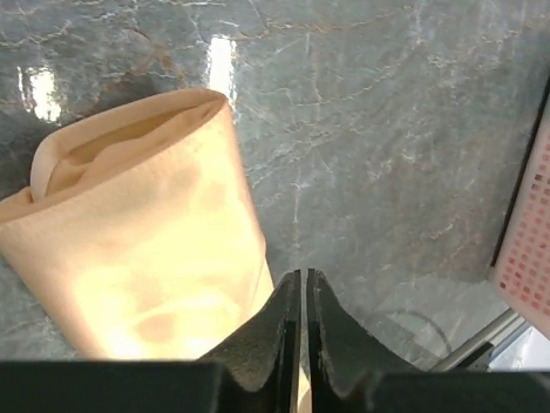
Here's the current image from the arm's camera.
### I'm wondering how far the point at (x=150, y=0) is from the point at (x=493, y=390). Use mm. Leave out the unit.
172

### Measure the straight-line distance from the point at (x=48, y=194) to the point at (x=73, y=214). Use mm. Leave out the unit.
11

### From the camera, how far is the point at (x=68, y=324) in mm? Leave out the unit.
165

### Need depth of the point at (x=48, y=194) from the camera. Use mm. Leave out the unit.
147

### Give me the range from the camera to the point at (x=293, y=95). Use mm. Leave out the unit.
227

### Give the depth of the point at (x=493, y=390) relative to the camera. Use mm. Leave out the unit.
32

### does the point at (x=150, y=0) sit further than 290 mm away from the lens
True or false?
False

